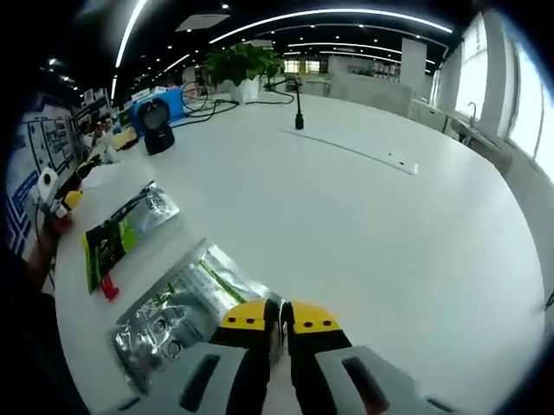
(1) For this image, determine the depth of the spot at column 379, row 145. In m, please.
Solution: ~0.33 m
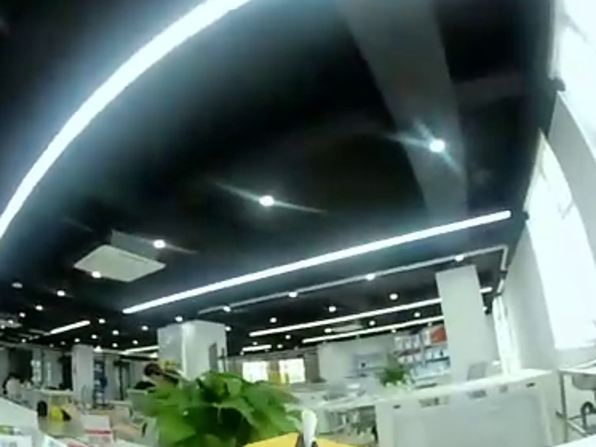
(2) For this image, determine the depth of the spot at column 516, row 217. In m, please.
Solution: ~3.72 m
